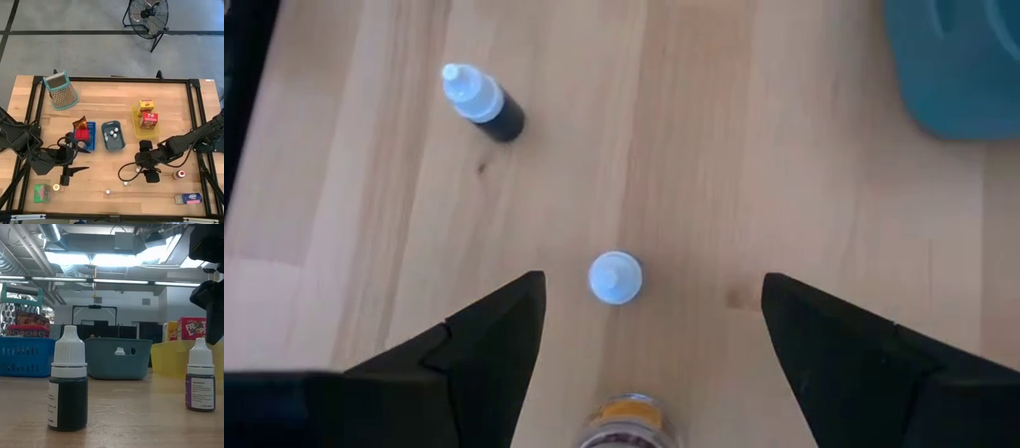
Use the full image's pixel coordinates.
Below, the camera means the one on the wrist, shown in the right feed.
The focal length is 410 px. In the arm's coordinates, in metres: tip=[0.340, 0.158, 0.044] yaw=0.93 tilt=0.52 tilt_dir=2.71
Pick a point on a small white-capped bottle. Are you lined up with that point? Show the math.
Small white-capped bottle: at (614, 276)
Going straight down, the gripper lands at: (662, 288)
Gap right in the image ≈ -0.014 m
Gap up in the image ≈ 0.004 m
Image right, in the arm's axes = (cos(yaw), sin(yaw)) = (cos(0.93), sin(0.93)) = (0.598, 0.802)
Image up, in the arm's axes = (-sin(yaw), cos(yaw)) = (-0.802, 0.598)
Move = gap right * image right + gap up * image up = -0.014 * (0.598, 0.802) + 0.004 * (-0.802, 0.598) = (-0.012, -0.009) m
New position = tip + move = (0.340, 0.158) + (-0.012, -0.009) = (0.328, 0.149) m
Distance to move = sqrt((-0.012)^2 + (-0.009)^2) = 0.015 m
Lined up (within 0.02 m)? 0.015 < 0.02, so yes
